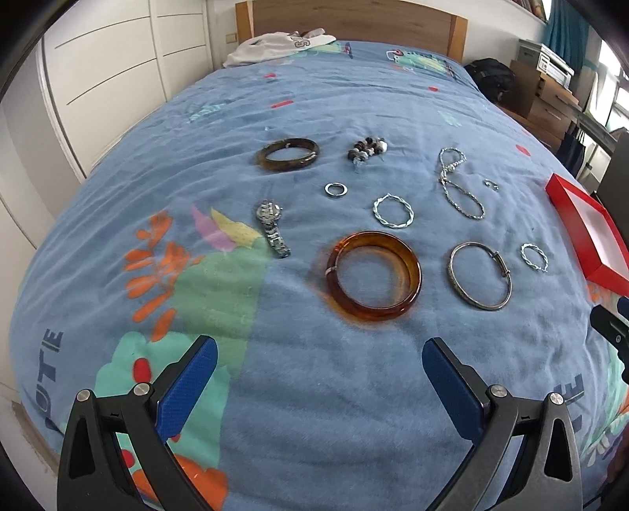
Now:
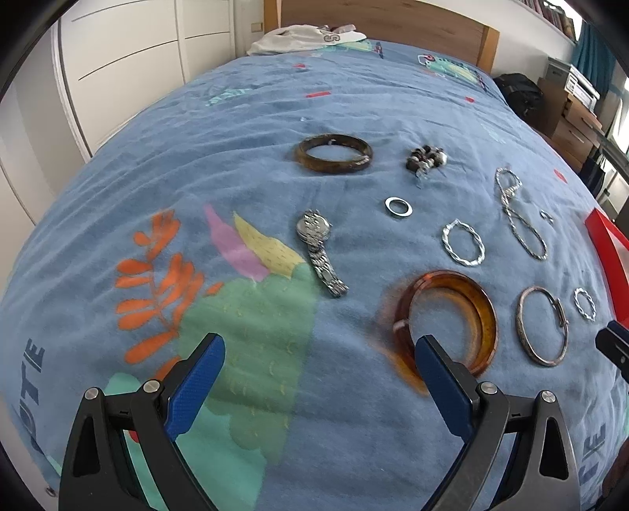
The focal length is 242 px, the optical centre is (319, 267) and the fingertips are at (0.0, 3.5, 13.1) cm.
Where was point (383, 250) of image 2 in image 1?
[321, 222]
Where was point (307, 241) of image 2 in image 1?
[263, 221]
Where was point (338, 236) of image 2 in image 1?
[287, 215]
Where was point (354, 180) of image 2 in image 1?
[301, 173]
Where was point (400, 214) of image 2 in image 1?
[337, 194]
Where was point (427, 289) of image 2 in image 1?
[356, 247]
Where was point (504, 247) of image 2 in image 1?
[436, 211]
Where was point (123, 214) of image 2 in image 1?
[126, 218]
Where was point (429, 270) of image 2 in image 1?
[356, 232]
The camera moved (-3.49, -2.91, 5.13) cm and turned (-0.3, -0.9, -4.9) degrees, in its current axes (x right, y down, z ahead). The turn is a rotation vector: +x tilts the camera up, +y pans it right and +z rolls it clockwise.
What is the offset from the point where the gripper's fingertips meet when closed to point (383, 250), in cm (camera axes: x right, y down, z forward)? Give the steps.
In image 1: (321, 222)
Lens distortion: small
Corrected for the turn = (321, 222) rotated by (0.3, 0.9, 4.9) degrees = (329, 221)
Disparity in x = 329 - 383 = -54 px
Pixels from centre = 329 - 319 = 10 px
Depth = (focal length · move right - pixels from centre · move ahead) / disparity = (242 · (-3.49) - 10 · 5.13) / (-54) = (-844.58 - 51.3) / (-54) = -895.88 / (-54) = 16.6 cm
Right of the camera = (x - centre x) · depth / focal length = (383 - 319) · 16.6 / 242 = 4.4 cm
Down from the camera = (y - centre y) · depth / focal length = (250 - 267) · 16.6 / 242 = -1.2 cm
From the fingertips = (right, down, depth) - fingertips = (4.4, -1.2, 16.6) - (0.0, 3.5, 13.1) = (4.4, -4.7, 3.5) cm
Is that point where the fingertips would close? no
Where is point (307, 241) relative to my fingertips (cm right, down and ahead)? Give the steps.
In image 1: (263, 221)
Lens distortion: small
Corrected for the turn = (263, 221) rotated by (0.3, 0.9, 4.9) degrees = (271, 215)
Disparity in x = 271 - 307 = -36 px
Pixels from centre = 271 - 319 = -48 px
Depth = (focal length · move right - pixels from centre · move ahead) / disparity = (242 · (-3.49) - (-48) · 5.13) / (-36) = (-844.58 - (-246.24)) / (-36) = -598.34 / (-36) = 16.6 cm
Right of the camera = (x - centre x) · depth / focal length = (307 - 319) · 16.6 / 242 = -0.8 cm
Down from the camera = (y - centre y) · depth / focal length = (241 - 267) · 16.6 / 242 = -1.8 cm
From the fingertips = (right, down, depth) - fingertips = (-0.8, -1.8, 16.6) - (0.0, 3.5, 13.1) = (-0.8, -5.3, 3.5) cm
Is that point where the fingertips would close? no
